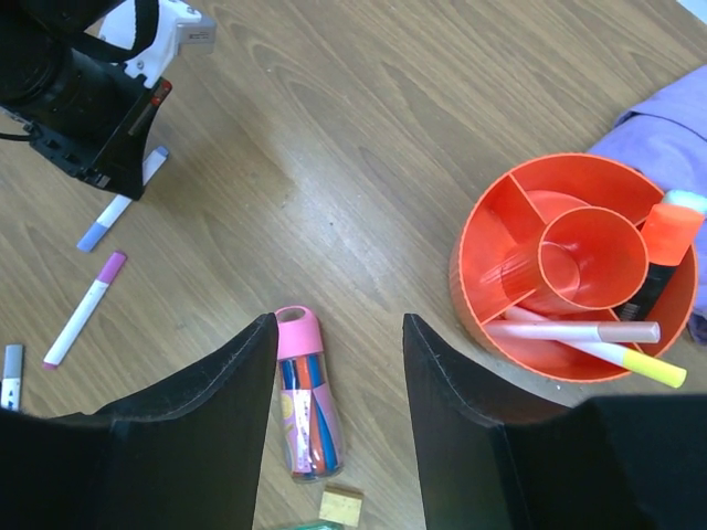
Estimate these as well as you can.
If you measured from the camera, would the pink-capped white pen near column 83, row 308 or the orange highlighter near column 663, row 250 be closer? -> the orange highlighter
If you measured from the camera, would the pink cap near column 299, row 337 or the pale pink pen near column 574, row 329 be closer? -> the pale pink pen
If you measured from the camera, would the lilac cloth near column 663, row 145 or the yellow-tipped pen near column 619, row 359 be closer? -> the yellow-tipped pen
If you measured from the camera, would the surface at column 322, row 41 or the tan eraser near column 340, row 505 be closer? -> the tan eraser near column 340, row 505
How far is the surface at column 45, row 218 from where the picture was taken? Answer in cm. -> 42.1 centimetres
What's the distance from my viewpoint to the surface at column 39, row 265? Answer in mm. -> 414 millimetres
